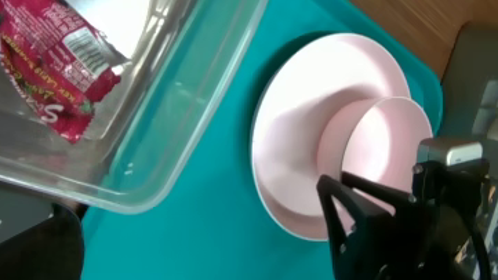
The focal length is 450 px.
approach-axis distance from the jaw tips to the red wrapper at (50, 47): 170 mm
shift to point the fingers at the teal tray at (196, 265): left: 81 mm, down: 214 mm
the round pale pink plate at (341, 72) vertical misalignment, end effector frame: down: 102 mm
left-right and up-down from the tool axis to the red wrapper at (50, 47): left: 144 mm, down: 24 mm
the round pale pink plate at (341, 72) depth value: 414 mm
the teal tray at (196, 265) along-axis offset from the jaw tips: 182 mm
